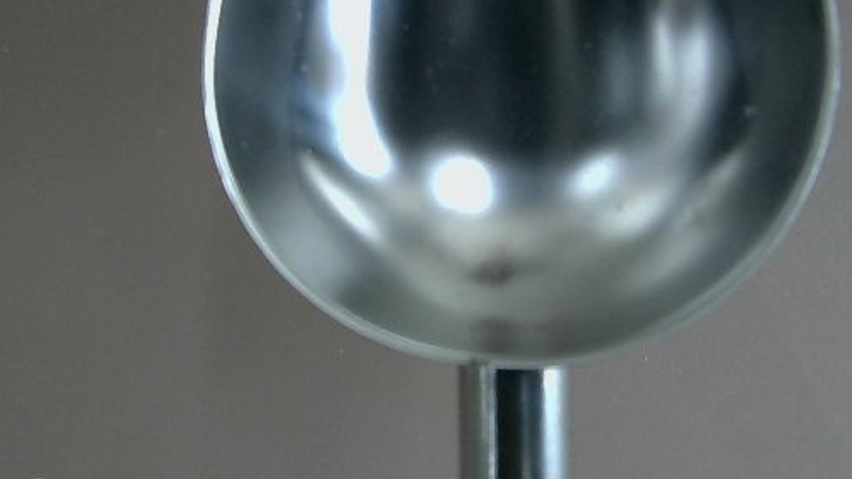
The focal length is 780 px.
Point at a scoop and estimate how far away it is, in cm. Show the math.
Pixel: (524, 39)
Edges: (221, 170), (813, 170)
Apparent size = 813 - 221 = 592 px
True size ~ 10.0 cm
Distance from the camera = focal length * true size / apparent size = 780 * 10.0 / 592 = 13.2 cm
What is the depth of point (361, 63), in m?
0.143
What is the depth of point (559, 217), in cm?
13.5
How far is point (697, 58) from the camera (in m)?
0.144
